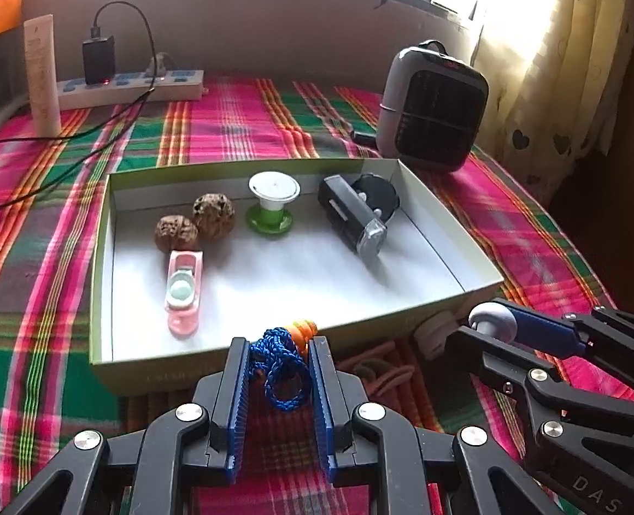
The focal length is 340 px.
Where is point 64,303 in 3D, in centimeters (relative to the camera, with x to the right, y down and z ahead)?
(-14.7, 2.7, 15.6)

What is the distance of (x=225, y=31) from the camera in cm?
47.2

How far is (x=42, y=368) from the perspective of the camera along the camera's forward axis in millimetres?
126

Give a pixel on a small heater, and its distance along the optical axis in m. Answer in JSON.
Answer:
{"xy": [434, 106], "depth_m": 0.311}

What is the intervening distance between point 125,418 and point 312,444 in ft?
0.294

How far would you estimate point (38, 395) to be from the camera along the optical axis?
0.116 meters

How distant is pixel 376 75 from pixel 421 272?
1.745ft

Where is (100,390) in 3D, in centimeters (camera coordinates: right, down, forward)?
(-10.5, 6.6, 13.1)

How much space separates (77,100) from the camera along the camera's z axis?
332 mm

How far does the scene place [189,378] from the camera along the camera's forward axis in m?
0.134

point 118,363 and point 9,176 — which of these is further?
point 9,176

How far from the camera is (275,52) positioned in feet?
1.722

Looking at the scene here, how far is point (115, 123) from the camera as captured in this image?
31.9 centimetres

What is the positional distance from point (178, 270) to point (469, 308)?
0.601 ft

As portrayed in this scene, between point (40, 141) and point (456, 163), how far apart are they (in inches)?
18.89

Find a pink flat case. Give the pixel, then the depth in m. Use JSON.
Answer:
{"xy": [184, 292], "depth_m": 0.156}

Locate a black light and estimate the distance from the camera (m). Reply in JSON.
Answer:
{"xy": [352, 221], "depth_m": 0.229}

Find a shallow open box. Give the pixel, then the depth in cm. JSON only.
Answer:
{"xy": [147, 371], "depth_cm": 11.9}

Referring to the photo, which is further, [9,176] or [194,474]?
[9,176]

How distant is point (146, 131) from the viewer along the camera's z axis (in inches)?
12.12

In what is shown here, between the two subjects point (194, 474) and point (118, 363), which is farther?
point (118, 363)
